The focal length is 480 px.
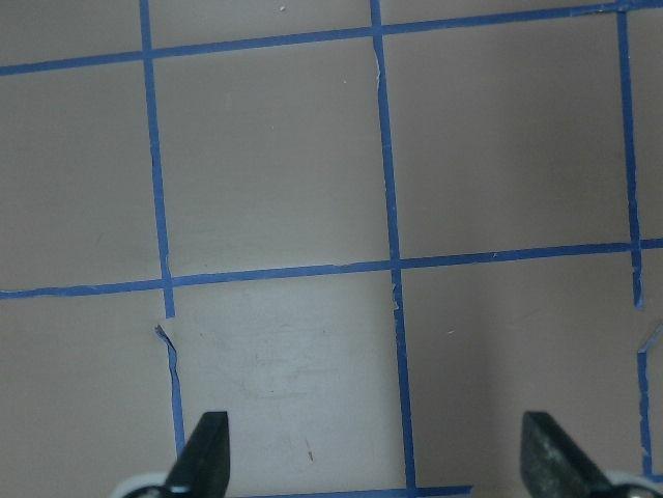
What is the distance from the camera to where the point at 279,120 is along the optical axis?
0.494 meters

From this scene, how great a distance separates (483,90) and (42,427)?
1.924 ft

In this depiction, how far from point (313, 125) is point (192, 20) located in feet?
0.546

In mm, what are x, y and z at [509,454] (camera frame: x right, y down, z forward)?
(179, 214, 495)

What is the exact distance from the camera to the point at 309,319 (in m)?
0.500

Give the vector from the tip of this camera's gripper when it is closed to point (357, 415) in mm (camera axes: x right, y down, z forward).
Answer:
(11, 116, 340)

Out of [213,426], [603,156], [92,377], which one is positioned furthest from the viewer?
[92,377]

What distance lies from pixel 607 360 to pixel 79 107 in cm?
60.7

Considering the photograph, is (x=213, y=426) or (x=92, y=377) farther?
(x=92, y=377)

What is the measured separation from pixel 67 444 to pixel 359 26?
1.772 feet

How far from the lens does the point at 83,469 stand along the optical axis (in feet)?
1.696

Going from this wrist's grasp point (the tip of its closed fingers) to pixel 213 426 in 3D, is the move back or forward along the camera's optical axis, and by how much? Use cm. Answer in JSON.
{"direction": "back", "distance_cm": 2.6}

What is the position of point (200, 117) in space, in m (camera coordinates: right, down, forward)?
(-0.141, -0.135, 0.498)

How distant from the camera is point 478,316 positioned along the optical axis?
491 millimetres

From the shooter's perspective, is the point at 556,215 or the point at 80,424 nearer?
the point at 556,215

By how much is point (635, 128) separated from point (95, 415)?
635 mm

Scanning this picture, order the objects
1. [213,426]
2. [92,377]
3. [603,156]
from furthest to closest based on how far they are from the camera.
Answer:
[92,377] → [603,156] → [213,426]

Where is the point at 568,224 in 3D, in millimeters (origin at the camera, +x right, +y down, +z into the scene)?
(234, -24, 484)

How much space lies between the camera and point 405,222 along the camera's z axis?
0.491 m

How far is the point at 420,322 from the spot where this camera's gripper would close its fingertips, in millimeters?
342

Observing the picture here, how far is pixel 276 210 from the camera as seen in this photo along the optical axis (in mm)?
497

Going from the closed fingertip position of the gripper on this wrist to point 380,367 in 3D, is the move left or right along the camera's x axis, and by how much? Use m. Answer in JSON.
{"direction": "right", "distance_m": 0.034}

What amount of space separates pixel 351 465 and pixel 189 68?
0.447m

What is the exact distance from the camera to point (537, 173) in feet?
1.586

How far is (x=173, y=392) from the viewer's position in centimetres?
51.0

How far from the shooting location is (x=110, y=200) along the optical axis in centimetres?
50.5
